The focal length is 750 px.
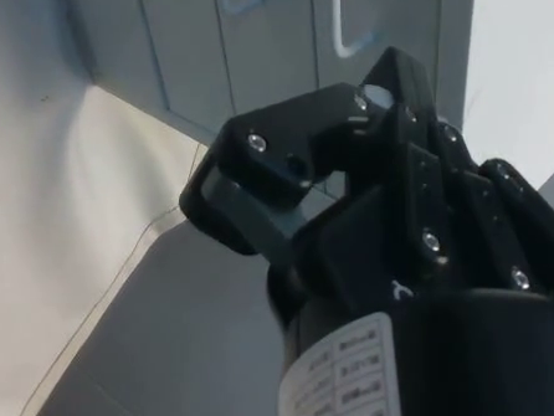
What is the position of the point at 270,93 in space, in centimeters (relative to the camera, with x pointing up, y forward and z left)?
(6.8, 44.9, 0.4)

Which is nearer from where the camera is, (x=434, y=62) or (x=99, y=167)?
(x=434, y=62)

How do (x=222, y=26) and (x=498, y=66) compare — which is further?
(x=222, y=26)

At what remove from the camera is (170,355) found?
144.1 centimetres

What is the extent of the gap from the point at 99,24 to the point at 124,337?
3.418 feet

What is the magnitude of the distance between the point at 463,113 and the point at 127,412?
1223 millimetres

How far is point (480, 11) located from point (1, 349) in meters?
0.518

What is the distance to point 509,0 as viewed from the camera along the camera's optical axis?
0.332 meters

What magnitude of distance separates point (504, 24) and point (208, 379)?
1.144 m

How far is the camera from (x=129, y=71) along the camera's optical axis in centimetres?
55.9

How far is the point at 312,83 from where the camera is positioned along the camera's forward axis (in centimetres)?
41.4

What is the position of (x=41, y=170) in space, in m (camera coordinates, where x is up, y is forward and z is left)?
(0.030, 0.604, 0.186)

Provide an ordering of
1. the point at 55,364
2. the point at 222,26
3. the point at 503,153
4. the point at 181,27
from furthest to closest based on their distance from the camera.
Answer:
the point at 55,364 > the point at 181,27 > the point at 222,26 > the point at 503,153

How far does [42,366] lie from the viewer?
0.711m

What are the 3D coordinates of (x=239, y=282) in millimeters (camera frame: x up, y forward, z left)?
(-142, 1436, 72)

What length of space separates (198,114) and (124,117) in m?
0.145

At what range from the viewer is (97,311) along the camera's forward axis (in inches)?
28.74

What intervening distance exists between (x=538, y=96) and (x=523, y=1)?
0.080m

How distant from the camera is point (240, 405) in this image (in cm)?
134.2

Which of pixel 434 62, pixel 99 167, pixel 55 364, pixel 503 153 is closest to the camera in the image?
pixel 434 62

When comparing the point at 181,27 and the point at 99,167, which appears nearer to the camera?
the point at 181,27

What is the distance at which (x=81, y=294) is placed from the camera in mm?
706

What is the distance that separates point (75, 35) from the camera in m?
0.579
